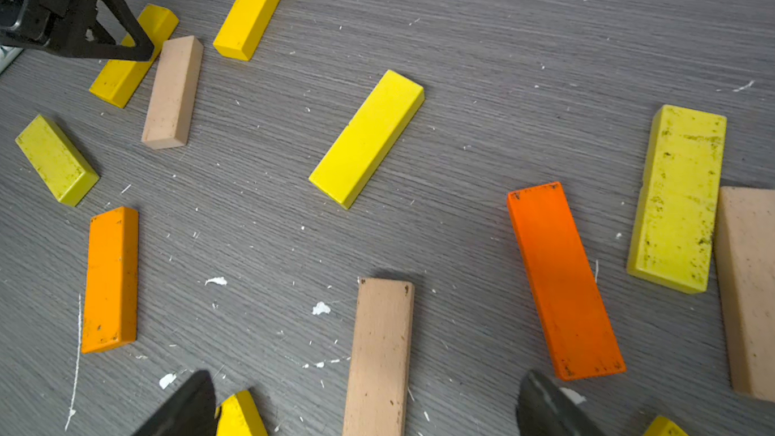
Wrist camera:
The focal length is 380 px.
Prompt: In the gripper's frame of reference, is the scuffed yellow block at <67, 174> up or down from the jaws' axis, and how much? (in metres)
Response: down 0.049

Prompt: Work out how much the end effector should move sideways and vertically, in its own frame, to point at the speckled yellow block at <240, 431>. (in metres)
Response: left 0.073, then down 0.118

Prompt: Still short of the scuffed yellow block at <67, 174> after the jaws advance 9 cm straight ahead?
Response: yes

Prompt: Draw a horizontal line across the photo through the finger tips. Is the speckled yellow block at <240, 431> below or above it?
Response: below

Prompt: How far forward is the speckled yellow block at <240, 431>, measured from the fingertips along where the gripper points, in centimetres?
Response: 6.0

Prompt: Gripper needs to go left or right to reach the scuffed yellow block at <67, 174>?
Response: left

